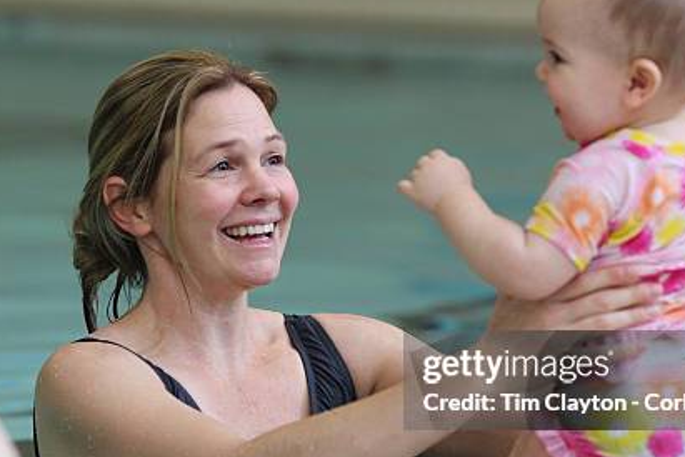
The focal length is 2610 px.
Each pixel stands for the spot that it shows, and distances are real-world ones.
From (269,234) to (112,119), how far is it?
39cm

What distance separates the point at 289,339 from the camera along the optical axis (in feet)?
16.9

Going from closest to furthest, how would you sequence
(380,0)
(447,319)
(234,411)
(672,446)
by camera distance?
(672,446)
(234,411)
(447,319)
(380,0)

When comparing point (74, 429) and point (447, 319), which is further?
point (447, 319)

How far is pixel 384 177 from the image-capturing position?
46.1ft

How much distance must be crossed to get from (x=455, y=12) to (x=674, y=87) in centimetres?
1684

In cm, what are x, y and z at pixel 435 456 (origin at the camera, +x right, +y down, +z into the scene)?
(19, 46, 529)

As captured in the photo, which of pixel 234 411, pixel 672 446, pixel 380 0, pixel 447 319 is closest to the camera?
pixel 672 446

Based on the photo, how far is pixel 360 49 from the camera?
20.3 metres

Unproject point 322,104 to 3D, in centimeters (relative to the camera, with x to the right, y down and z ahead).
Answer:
(-13, -82, 1733)

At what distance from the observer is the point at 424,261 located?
1130 centimetres

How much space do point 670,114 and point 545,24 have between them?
23 centimetres

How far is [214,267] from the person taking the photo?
473cm

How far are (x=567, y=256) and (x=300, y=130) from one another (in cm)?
1225

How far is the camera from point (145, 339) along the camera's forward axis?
15.7ft

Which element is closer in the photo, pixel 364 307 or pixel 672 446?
pixel 672 446

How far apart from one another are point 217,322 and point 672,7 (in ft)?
4.83

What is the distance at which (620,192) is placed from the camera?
3.75m

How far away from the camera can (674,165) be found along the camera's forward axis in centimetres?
379

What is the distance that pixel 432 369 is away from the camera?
4180 millimetres

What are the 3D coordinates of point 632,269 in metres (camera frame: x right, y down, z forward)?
(0.42, 0.06, 3.80)

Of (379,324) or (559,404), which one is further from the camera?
(379,324)

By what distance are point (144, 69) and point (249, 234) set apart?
0.38 metres
